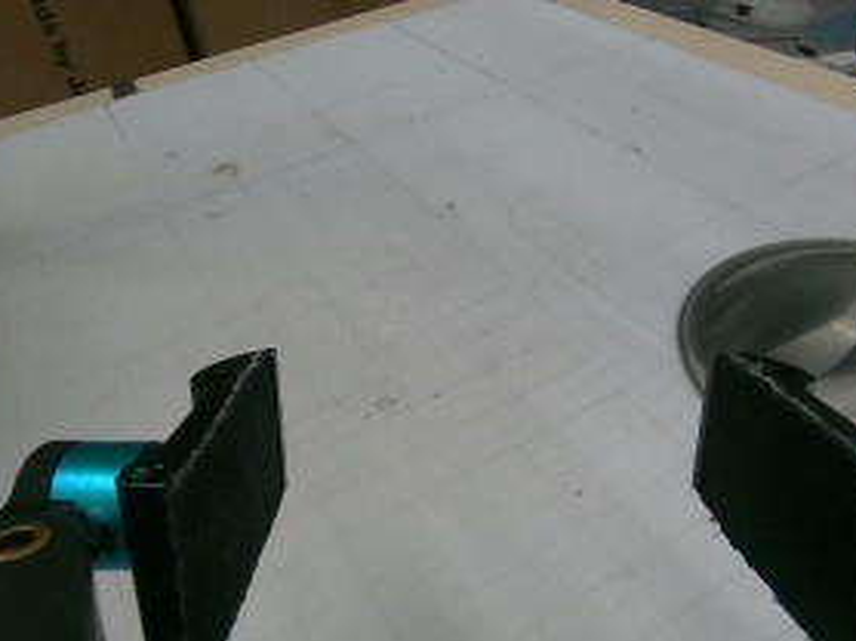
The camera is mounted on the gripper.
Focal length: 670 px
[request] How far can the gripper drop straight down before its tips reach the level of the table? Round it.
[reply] 4 inches
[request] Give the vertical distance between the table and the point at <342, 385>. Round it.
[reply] 0 inches
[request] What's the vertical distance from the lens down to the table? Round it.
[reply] 8 inches
